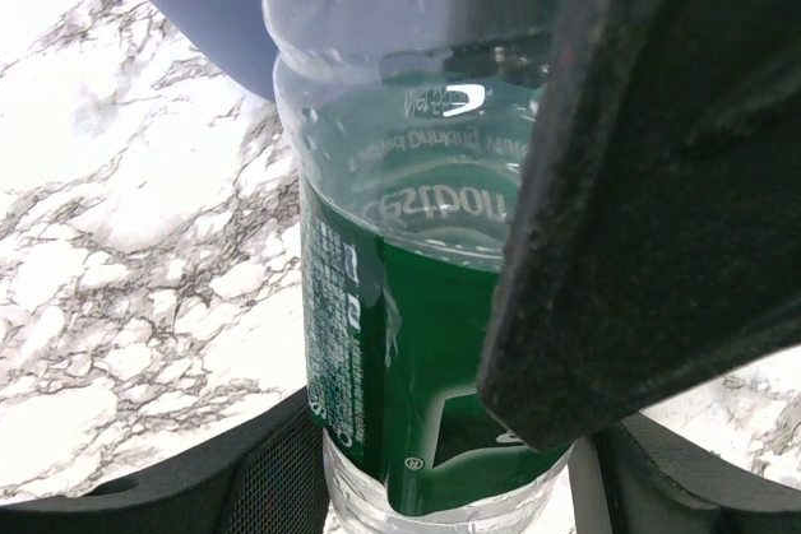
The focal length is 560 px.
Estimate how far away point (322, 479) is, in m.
0.126
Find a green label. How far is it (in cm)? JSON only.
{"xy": [406, 235], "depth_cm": 7.8}
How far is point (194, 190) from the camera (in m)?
0.401
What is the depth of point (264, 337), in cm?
37.9
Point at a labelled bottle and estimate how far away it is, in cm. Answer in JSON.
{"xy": [410, 77], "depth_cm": 8.4}
